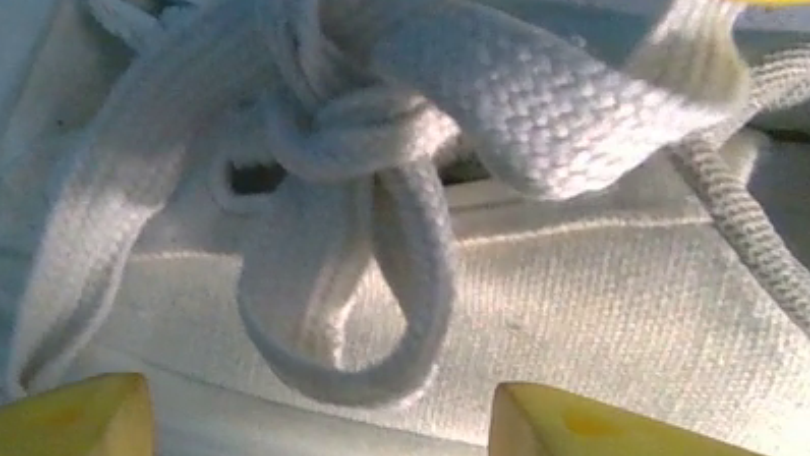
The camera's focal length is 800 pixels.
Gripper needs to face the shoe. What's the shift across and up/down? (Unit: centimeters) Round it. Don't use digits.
Right zero centimetres, then up two centimetres
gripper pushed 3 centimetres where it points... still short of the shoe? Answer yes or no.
No
